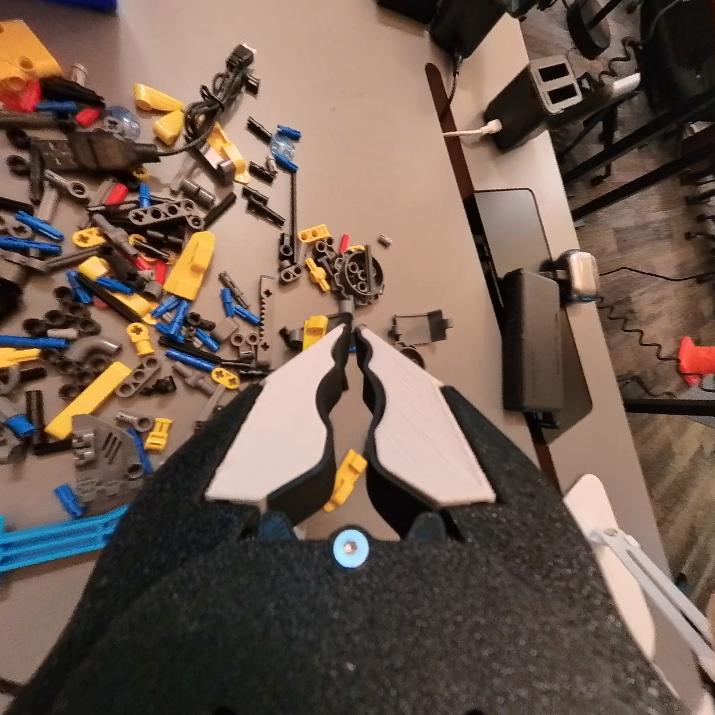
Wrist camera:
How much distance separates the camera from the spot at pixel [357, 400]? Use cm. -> 20.7
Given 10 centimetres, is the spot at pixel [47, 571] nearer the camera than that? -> no
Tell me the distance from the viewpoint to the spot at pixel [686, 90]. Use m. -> 1.098
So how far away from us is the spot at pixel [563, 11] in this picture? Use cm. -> 196.6
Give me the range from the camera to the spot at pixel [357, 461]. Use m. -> 0.195
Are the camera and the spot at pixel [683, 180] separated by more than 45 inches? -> yes
